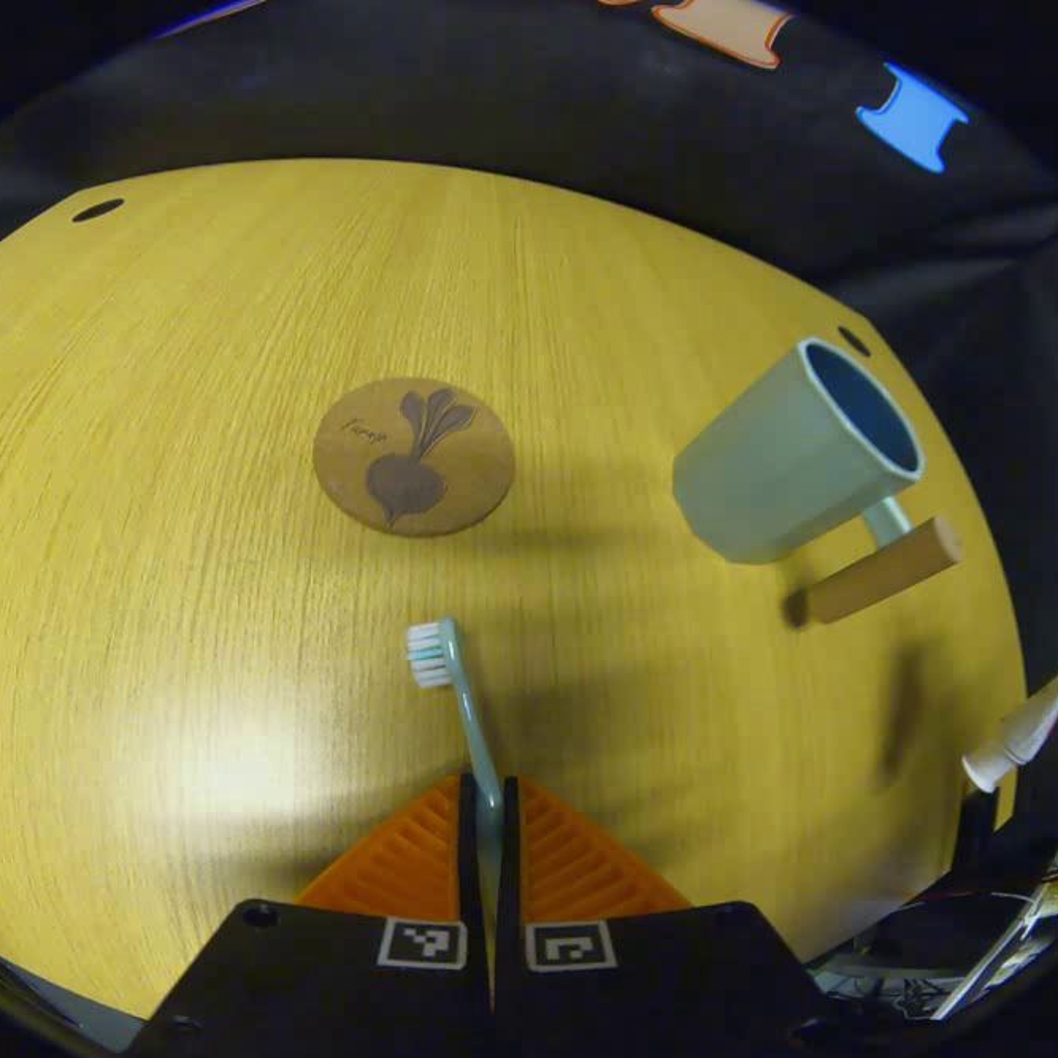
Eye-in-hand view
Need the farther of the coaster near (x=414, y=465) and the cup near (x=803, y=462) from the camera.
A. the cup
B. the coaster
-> B.
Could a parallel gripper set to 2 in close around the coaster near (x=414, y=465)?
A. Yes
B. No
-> B.
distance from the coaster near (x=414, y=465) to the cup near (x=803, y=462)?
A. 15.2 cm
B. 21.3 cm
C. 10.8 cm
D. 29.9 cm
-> A.
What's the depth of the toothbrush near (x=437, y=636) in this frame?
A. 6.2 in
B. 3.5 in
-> A.
